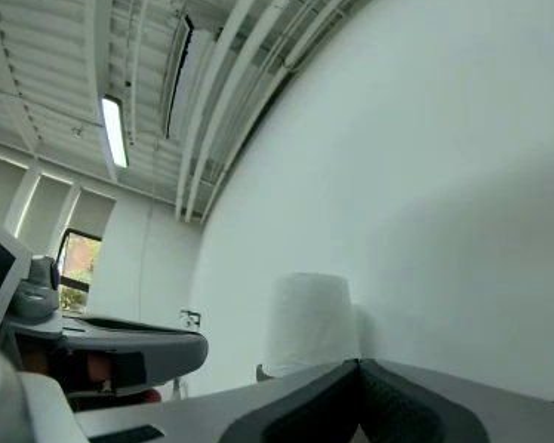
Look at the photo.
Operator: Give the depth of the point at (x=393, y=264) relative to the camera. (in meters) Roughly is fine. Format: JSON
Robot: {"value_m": 0.22}
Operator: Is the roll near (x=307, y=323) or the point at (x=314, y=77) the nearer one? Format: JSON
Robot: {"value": "roll near (x=307, y=323)"}
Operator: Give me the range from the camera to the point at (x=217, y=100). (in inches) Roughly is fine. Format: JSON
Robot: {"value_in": 74}
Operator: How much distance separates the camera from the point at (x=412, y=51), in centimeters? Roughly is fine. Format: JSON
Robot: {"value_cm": 34}
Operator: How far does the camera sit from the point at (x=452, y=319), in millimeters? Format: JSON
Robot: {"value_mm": 140}
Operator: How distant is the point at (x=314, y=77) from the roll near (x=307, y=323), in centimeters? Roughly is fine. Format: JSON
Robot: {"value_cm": 107}
